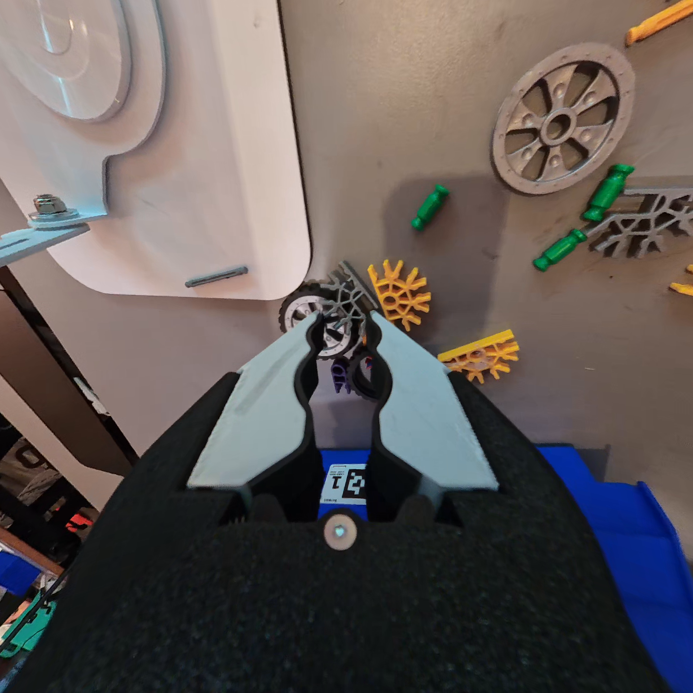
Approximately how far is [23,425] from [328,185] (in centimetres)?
46.3

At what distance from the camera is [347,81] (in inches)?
4.09

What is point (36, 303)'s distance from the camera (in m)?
0.212

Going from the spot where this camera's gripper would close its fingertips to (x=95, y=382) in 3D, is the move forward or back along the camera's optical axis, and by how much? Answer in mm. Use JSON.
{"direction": "forward", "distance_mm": 104}

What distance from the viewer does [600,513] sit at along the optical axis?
13.5cm

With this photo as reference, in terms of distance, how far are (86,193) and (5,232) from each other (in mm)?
90

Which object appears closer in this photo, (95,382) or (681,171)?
(681,171)

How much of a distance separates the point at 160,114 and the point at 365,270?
0.105m

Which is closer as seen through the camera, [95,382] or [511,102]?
[511,102]

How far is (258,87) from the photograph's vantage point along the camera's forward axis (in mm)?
108

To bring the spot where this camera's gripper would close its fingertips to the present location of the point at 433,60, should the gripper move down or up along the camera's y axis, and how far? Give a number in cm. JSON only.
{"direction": "up", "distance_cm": 7.9}

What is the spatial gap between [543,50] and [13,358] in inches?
16.33

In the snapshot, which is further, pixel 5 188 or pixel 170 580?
pixel 5 188

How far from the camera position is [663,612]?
0.103 m

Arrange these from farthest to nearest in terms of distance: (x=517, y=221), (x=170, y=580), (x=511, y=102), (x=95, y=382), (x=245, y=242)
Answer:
(x=95, y=382)
(x=245, y=242)
(x=517, y=221)
(x=511, y=102)
(x=170, y=580)

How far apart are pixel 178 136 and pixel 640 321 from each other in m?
0.214

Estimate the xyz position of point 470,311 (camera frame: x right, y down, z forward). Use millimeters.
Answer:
(61, -17, 142)

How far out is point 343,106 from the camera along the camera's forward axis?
0.108m

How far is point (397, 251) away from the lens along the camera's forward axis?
13.3 centimetres

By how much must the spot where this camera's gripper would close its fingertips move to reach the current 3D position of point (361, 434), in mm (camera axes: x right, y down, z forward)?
(11, 80, 62)

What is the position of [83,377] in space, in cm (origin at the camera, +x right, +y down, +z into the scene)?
(-23.7, 2.8, 26.2)

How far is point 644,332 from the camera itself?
0.423 feet

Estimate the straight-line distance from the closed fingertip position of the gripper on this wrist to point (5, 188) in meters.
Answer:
0.203

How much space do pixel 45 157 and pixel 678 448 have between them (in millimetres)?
357

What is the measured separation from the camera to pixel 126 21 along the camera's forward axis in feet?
0.333

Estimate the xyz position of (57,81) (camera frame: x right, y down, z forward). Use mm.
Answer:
(-114, -104, 114)

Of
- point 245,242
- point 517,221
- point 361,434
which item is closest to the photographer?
point 517,221
